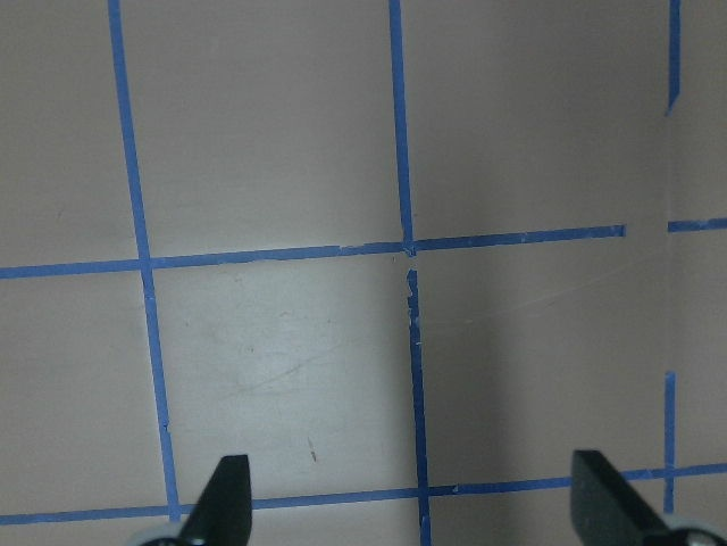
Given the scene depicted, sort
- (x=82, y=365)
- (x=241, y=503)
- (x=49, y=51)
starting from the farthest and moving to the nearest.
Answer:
(x=82, y=365) > (x=49, y=51) > (x=241, y=503)

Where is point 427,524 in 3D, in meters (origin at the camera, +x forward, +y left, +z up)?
(0.514, -0.060, -0.244)

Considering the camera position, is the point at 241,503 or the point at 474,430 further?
the point at 474,430

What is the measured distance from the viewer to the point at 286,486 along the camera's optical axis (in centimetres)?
50.6

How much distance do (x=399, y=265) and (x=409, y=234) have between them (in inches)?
1.16

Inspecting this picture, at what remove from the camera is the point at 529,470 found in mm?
509

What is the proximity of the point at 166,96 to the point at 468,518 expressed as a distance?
481 millimetres

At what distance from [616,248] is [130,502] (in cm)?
51.6

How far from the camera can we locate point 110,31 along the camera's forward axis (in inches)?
17.61

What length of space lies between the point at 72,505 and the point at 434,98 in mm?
510

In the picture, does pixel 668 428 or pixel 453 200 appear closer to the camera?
pixel 453 200

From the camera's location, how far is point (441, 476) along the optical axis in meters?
0.508

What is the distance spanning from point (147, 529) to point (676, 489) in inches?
20.39

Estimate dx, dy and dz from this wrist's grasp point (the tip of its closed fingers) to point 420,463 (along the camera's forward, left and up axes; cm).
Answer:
(34.6, -4.0, -12.3)

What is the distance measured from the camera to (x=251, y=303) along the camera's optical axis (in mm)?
482

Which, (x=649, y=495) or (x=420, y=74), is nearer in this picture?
(x=420, y=74)

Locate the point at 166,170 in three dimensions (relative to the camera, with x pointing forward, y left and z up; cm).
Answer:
(46.4, 17.6, 9.3)

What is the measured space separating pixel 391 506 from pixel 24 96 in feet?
1.638

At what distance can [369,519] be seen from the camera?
51.3 centimetres

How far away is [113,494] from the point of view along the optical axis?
19.84 inches

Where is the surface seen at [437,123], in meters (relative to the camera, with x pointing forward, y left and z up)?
(0.464, -0.063, 0.133)

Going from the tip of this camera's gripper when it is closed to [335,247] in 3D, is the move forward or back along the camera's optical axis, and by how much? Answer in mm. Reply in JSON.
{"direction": "forward", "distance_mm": 317}

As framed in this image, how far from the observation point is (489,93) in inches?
18.16

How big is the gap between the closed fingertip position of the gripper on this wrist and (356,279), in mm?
326

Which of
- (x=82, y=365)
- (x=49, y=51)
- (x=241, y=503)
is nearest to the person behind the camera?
(x=241, y=503)

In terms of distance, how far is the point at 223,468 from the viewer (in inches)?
5.45

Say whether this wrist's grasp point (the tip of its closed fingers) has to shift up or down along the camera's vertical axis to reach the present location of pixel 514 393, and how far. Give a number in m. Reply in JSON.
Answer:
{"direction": "down", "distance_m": 0.054}
